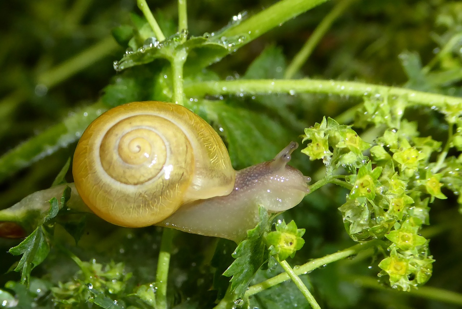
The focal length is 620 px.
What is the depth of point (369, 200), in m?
0.064
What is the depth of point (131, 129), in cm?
6.7
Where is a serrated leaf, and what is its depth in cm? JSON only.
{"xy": [249, 256], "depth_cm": 6.5}
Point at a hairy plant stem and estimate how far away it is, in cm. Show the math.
Location: (310, 267)
Opposite edges: (245, 292), (377, 240)
Apparent size = sqrt((377 - 245)^2 + (292 - 240)^2) = 142 px
Actual size ≈ 1.5 cm
Depth = focal length * actual size / apparent size = 620 * 1.5 / 142 = 6.5 cm
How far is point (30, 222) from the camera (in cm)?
7.2
